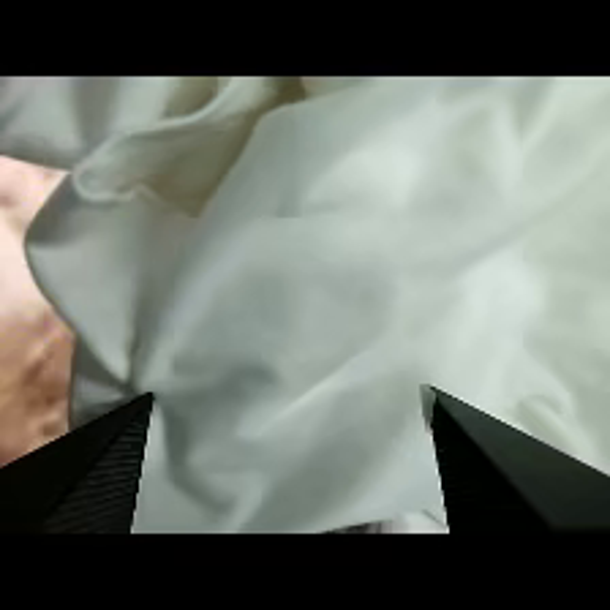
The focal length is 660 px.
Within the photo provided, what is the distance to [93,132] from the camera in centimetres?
21.2

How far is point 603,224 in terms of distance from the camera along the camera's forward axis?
310mm

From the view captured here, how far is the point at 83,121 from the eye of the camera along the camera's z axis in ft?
0.693

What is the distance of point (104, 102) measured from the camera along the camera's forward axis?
210mm

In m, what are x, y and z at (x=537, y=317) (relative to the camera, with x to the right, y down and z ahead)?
(0.117, 0.001, 0.303)

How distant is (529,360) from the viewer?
0.304 meters

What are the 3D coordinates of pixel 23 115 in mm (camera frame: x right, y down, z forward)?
(-82, -63, 205)

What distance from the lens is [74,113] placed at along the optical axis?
0.211 metres

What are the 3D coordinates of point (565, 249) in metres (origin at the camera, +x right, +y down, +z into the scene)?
(0.130, -0.031, 0.304)

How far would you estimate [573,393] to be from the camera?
316mm

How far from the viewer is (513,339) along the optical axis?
0.969 ft

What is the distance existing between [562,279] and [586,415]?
2.73 inches

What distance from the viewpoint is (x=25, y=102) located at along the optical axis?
0.205 metres

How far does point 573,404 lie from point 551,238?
0.269ft

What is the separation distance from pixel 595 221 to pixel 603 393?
3.33 inches
